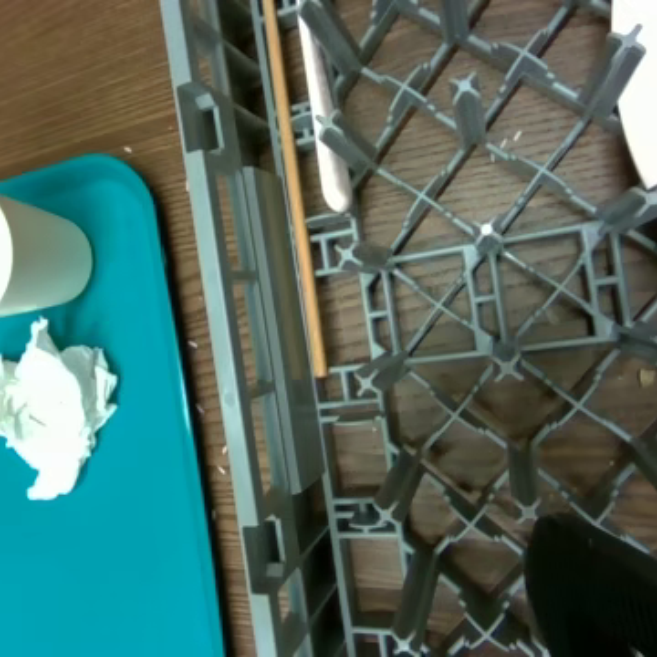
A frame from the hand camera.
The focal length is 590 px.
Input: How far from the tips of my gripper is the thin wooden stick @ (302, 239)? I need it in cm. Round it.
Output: 23cm
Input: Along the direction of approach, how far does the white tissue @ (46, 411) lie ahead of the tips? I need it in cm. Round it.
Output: 25cm
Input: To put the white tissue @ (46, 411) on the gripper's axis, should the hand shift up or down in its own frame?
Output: down
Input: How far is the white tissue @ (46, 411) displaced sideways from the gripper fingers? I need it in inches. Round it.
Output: left: 5in
